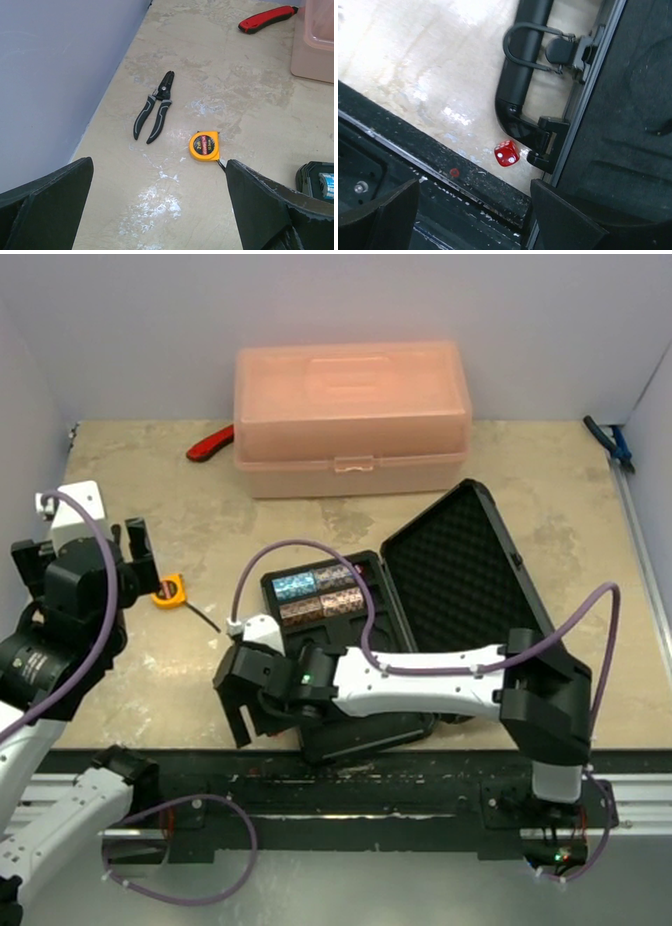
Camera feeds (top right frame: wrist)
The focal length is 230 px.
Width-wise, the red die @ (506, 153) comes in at 20 mm.
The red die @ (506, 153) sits 195 mm from the camera.
